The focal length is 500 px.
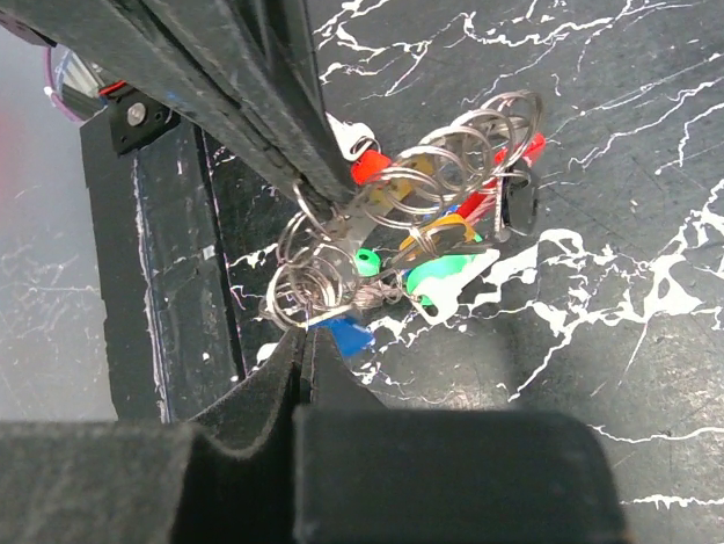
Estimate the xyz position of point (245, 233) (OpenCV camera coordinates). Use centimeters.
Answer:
(-8.1, -2.6, 34.5)

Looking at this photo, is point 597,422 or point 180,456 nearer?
point 180,456

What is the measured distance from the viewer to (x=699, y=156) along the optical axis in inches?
9.52

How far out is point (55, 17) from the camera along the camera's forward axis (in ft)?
0.336

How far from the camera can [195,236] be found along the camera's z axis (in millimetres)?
369

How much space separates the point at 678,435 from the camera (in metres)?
0.227

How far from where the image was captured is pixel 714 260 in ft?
0.763

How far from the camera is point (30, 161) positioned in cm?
47.4

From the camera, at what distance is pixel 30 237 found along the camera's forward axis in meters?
0.453

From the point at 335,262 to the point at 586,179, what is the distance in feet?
0.556

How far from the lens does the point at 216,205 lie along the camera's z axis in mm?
369

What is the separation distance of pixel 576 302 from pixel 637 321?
0.028 metres

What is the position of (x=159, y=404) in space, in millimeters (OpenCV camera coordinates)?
(-146, 95, 353)

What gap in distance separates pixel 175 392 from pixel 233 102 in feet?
0.934

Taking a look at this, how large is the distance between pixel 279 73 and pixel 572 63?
207 mm

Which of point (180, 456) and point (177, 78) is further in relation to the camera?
point (177, 78)

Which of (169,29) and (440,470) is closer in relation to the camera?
(440,470)

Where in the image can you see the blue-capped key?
(348, 334)
